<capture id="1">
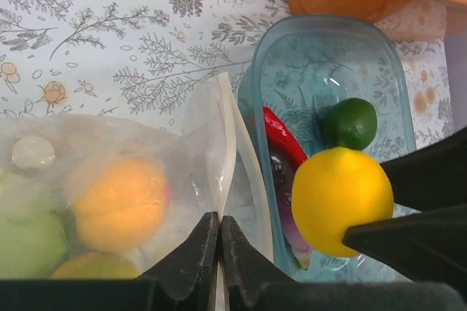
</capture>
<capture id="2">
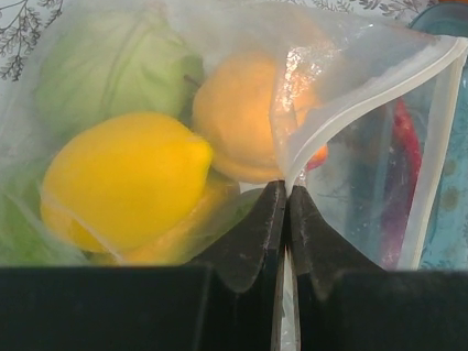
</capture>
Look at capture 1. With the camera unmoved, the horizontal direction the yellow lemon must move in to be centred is left.
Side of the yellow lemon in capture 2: left.
